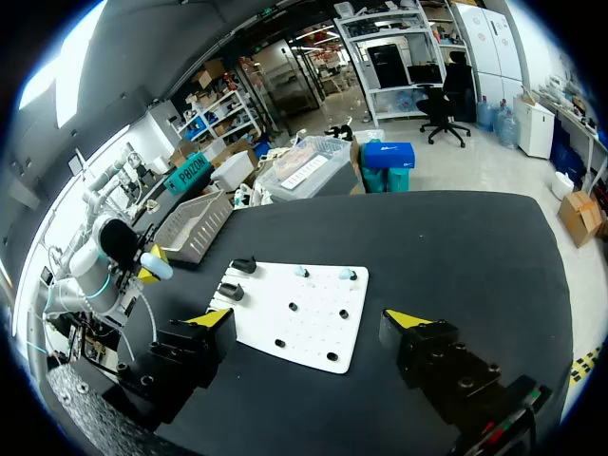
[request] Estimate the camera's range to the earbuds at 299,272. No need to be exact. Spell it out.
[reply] Three hundred five millimetres
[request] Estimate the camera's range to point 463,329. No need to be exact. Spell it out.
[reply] One hundred seventy-six millimetres
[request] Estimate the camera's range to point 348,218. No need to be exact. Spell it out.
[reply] Three hundred eighty-six millimetres
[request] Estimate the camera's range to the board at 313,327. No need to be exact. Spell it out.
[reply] Two hundred sixty-one millimetres
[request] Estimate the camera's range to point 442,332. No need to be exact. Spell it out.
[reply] Sixty-four millimetres
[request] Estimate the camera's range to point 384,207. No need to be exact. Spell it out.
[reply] Three hundred sixty-eight millimetres
